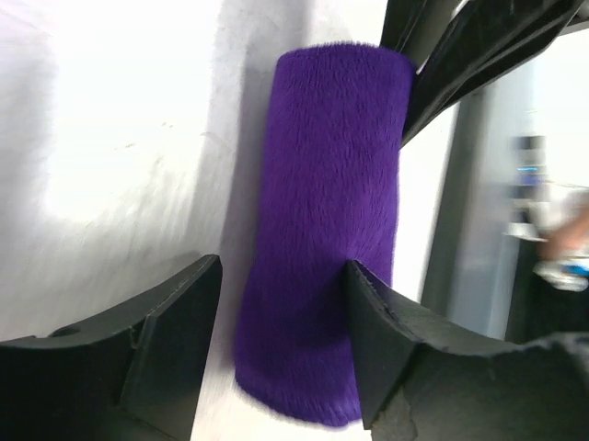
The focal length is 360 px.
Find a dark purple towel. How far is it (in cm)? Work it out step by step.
Position in the image: (340, 96)
Opposite edges: (297, 418), (351, 44)
Apparent size = √((351 − 297)² + (418 − 44)²) = 378 px
Physical size ≈ 14.5 cm
Distance from the camera = focal length × physical size / apparent size = 360 × 14.5 / 378 = 13.8 cm
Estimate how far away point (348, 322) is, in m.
0.14
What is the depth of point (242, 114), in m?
0.17
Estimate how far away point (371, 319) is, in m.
0.10
